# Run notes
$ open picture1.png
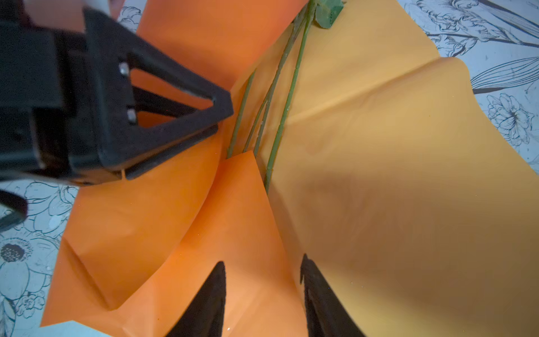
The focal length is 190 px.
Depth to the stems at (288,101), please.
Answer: around 8.8 inches
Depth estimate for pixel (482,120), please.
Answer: around 8.8 inches
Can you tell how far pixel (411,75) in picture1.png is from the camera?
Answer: around 9.3 inches
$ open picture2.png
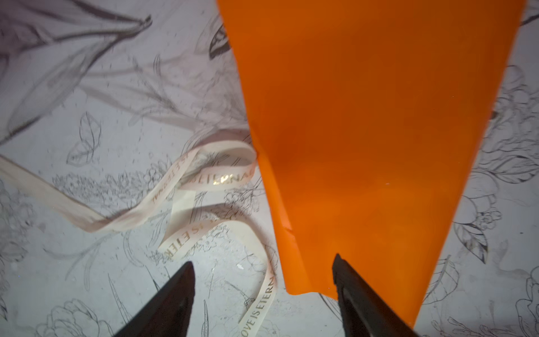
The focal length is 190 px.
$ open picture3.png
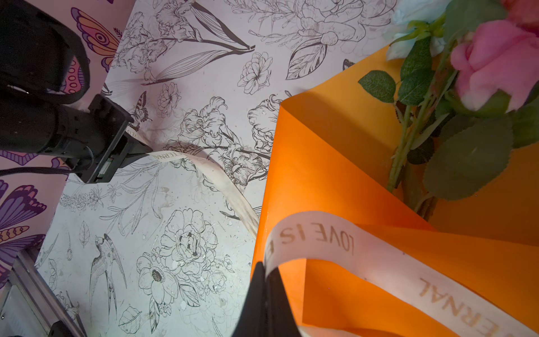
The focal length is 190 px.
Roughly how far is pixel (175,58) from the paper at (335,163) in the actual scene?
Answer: around 13.7 inches
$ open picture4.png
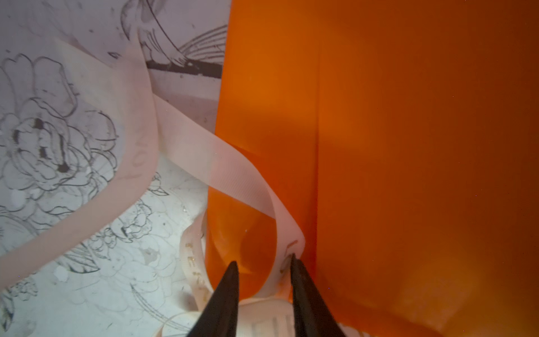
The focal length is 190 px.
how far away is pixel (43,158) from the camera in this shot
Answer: around 4.9 inches
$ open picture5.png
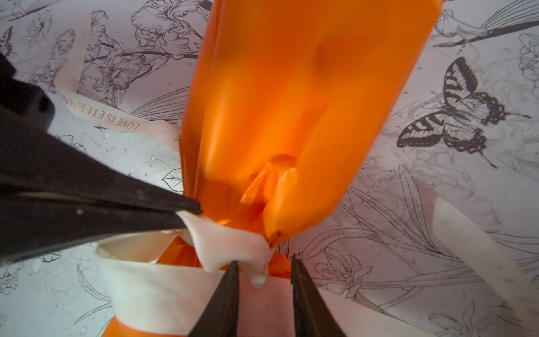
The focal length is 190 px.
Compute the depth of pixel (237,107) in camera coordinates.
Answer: around 3.6 inches
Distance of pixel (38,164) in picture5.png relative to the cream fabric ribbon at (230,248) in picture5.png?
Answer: around 2.7 inches
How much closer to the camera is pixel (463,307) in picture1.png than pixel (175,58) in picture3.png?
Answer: 7.3 inches
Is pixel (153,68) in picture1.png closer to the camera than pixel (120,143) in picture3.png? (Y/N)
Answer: Y
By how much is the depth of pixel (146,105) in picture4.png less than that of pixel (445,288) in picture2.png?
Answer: 3.8 inches
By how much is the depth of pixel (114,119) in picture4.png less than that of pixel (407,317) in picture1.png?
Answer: 2.3 inches
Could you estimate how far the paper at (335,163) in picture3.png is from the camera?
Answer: around 7.8 inches
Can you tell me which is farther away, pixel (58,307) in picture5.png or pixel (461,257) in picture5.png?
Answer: pixel (58,307) in picture5.png
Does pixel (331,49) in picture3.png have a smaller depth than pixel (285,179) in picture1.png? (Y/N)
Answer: N
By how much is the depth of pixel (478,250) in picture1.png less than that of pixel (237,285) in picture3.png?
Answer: 3.2 inches
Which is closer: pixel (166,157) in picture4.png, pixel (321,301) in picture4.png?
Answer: pixel (321,301) in picture4.png
